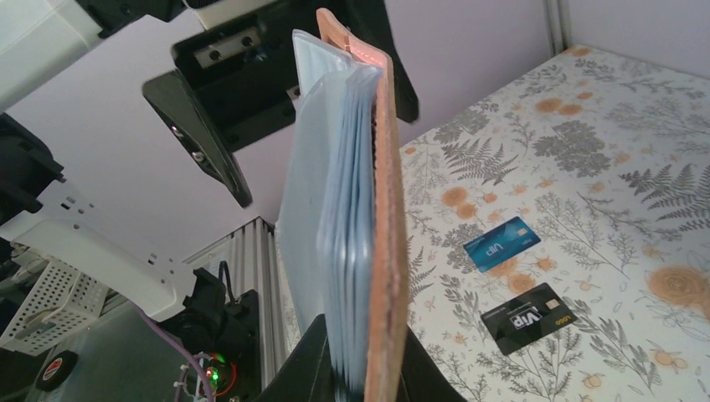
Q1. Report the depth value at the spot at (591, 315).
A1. 367 mm.

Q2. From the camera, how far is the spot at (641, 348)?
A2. 329 mm.

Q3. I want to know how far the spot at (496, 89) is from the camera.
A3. 757 mm.

